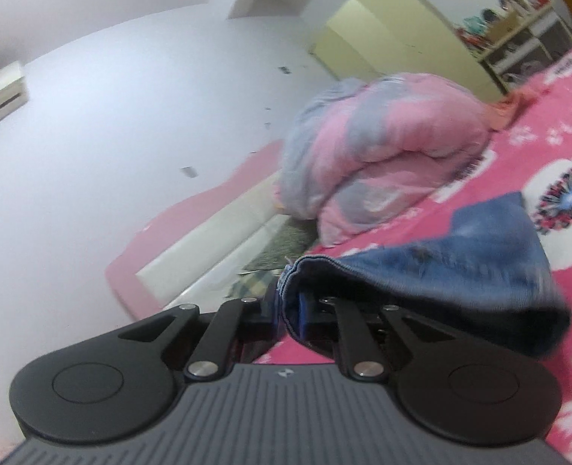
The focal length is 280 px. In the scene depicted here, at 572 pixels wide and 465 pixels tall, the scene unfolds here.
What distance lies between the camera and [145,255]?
1152 millimetres

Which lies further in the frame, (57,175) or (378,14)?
(378,14)

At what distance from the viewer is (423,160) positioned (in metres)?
0.682

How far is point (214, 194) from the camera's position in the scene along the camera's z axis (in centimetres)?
140.0

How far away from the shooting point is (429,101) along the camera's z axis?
605 mm

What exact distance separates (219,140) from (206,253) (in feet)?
2.326

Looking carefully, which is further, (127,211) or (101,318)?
(127,211)

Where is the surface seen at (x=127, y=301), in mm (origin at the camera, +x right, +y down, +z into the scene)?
(-675, 302, 1047)

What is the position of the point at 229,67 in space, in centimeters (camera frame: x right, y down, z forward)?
(-41.4, -118.8, 176.4)

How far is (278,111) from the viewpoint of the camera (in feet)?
5.961

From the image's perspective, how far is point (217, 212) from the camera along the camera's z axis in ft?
4.447

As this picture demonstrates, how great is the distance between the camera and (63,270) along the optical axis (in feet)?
3.290

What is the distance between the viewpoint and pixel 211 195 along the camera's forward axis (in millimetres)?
1389

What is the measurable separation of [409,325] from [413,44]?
7.360 feet

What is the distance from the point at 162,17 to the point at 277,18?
1.156 meters

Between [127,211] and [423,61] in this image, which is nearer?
[127,211]

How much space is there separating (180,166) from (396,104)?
1.145 meters

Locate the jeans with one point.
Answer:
[469,267]
